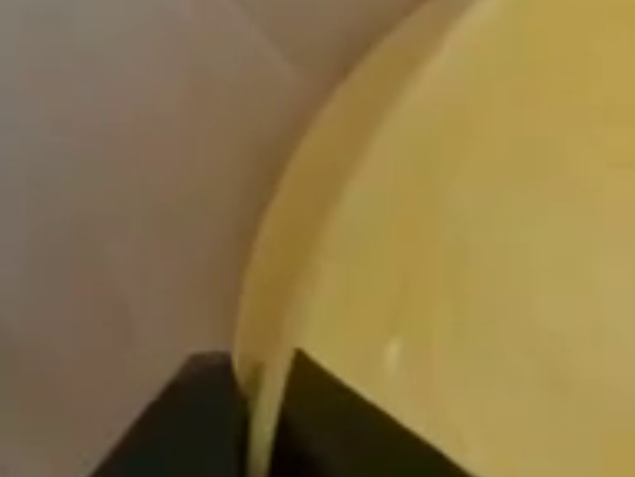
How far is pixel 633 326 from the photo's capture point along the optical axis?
146 millimetres

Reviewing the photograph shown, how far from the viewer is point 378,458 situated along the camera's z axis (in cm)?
8.1

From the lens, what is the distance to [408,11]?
0.13m

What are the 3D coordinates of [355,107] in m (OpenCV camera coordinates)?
(0.004, -0.015, 0.126)

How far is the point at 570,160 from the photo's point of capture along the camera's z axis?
0.14 meters

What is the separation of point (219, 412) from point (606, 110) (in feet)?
0.23

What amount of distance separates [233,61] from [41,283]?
0.03 m

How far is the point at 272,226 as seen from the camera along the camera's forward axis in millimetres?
128

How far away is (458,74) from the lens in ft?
0.41

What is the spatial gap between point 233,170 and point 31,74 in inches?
1.03

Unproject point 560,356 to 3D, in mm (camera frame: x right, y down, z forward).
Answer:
(30, 15, 144)

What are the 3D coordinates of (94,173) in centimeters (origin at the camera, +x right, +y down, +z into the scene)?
(-2.6, -0.7, 12.0)

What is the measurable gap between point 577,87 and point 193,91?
0.152 feet

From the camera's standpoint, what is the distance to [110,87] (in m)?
0.12

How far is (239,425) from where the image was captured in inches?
3.43

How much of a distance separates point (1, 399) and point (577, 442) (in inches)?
2.94

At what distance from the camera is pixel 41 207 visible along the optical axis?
119 mm

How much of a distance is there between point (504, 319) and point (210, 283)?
0.124ft
